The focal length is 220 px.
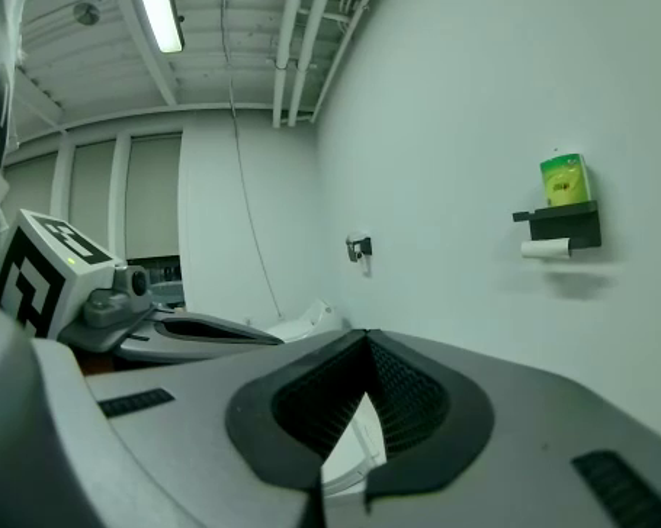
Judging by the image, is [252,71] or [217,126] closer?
[252,71]

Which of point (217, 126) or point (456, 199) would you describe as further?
point (217, 126)

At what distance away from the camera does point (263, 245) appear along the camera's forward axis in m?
2.238

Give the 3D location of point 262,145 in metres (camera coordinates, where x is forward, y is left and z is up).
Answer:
(2.248, 0.819, 1.309)

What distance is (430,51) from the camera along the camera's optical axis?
1.725 feet

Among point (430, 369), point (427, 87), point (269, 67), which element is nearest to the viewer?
point (430, 369)

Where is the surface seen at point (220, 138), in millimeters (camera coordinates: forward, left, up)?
(2160, 1316, 1365)

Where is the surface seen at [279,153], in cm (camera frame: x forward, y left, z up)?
(227.8, 61.1, 123.2)

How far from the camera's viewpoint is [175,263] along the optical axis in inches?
94.84

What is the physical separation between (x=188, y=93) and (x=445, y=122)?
2738mm

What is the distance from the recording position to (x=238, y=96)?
6.530 feet

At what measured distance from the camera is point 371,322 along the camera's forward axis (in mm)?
1471

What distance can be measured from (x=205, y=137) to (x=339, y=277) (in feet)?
7.149

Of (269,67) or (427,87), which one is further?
(269,67)

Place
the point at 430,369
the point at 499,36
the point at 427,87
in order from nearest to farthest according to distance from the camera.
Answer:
the point at 430,369 → the point at 499,36 → the point at 427,87

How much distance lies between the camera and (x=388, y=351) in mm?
94

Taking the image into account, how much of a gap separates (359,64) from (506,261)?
1.499 meters

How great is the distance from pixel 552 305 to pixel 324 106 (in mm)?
2440

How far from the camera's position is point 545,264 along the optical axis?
37.2 centimetres

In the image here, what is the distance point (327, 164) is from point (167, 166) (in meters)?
1.928

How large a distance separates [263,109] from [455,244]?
271.8cm

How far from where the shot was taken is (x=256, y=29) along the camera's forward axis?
3.835ft

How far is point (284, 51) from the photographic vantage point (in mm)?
1148
